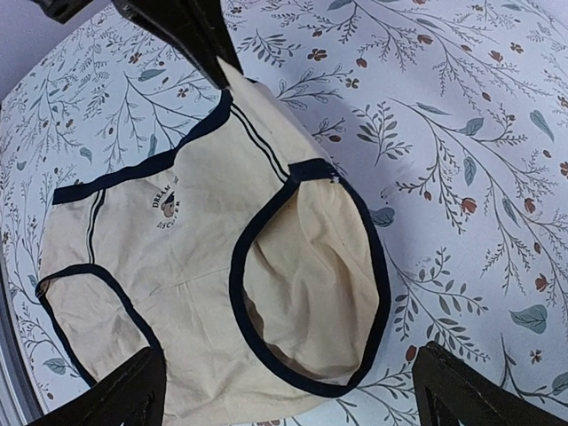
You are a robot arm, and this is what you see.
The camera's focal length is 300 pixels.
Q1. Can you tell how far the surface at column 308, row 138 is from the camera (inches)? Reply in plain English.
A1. Roughly 4.8 inches from the viewpoint.

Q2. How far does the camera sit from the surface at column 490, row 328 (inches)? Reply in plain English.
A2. Around 5.8 inches.

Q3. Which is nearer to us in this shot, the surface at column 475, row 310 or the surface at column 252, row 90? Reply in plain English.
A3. Pretty sure it's the surface at column 252, row 90.

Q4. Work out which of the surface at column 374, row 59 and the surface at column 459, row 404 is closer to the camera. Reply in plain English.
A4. Pretty sure it's the surface at column 459, row 404.

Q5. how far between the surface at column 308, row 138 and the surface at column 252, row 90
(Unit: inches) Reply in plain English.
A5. ~1.4 inches

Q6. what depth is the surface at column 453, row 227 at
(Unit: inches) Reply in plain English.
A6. Approximately 6.8 inches.

